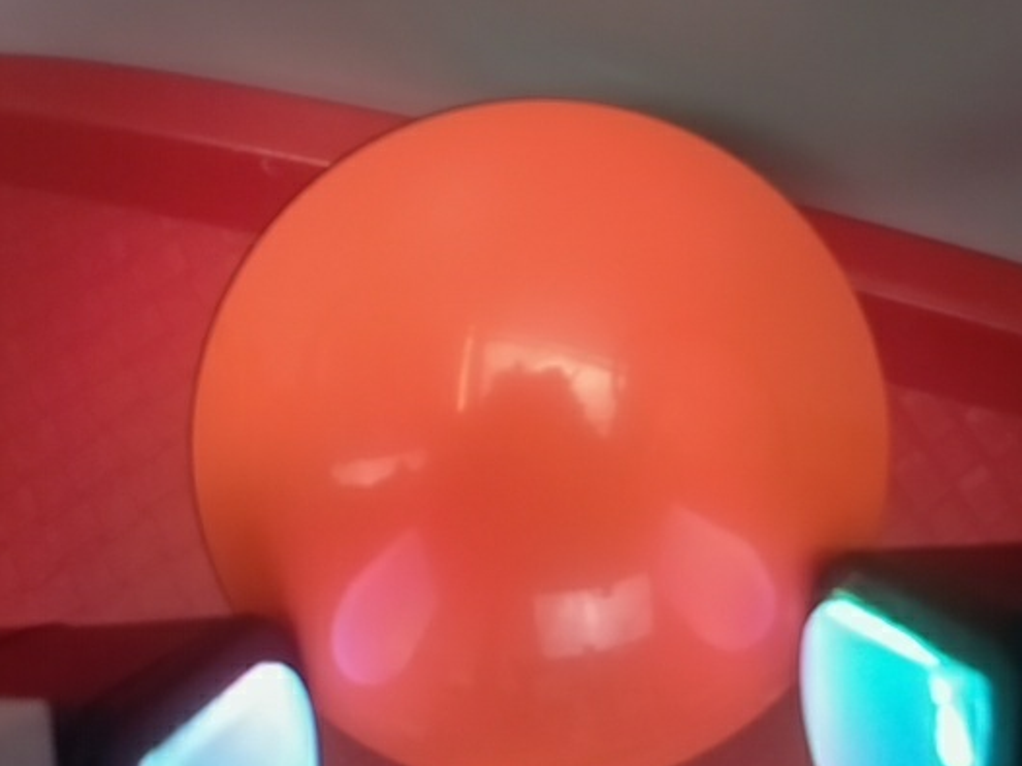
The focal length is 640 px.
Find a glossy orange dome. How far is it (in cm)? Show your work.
Location: (538, 433)
Edge pixels: (370, 747), (698, 139)
Size in the image = √((698 - 370)² + (747 - 139)²) = 691 px
Physical size ≈ 6.8 cm
Distance from the camera = focal length × physical size / size in the image = 640 × 6.8 / 691 = 6.3 cm
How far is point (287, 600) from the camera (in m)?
0.060
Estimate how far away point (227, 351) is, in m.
0.061
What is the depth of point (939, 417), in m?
0.107
